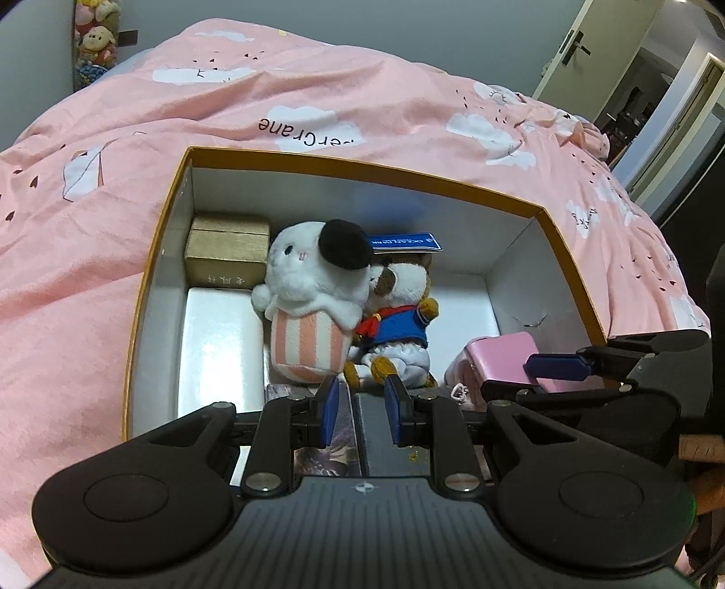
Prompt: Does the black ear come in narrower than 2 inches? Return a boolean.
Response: True

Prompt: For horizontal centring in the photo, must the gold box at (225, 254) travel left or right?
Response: Right

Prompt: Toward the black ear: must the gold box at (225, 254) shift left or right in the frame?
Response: Right

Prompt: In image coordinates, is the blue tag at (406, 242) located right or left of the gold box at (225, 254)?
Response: Right

